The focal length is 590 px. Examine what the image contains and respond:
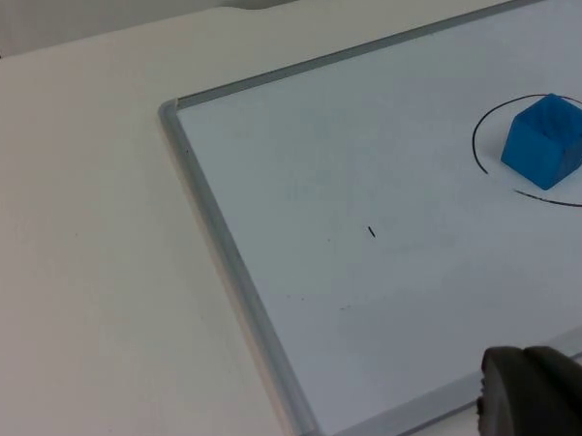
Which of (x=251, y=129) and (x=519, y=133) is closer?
(x=519, y=133)

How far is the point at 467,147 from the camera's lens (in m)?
0.550

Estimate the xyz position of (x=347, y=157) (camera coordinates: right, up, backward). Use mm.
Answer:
(52, 56, -550)

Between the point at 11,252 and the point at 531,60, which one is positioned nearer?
the point at 11,252

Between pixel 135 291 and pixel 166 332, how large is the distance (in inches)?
1.85

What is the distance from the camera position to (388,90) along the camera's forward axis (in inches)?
24.03

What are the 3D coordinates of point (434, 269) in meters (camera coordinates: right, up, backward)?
(0.112, -0.040, -0.463)

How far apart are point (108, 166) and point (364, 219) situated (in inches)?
9.63

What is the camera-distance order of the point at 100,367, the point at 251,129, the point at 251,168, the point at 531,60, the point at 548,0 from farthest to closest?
1. the point at 548,0
2. the point at 531,60
3. the point at 251,129
4. the point at 251,168
5. the point at 100,367

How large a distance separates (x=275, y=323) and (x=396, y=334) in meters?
0.088

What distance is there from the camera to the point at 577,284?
0.448m

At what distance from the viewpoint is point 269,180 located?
536mm

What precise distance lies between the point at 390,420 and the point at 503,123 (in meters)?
0.317

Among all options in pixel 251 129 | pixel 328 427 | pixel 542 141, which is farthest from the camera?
pixel 251 129

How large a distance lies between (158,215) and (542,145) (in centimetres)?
32.5

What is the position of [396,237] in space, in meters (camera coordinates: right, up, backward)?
(0.086, -0.016, -0.485)

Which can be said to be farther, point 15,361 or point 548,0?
point 548,0

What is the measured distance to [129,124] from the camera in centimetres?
59.7

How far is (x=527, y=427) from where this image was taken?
8.8cm

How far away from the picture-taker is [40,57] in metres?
0.681

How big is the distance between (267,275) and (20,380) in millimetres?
191

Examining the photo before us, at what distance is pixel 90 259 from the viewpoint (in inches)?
19.14

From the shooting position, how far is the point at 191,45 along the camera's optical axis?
68.4 cm
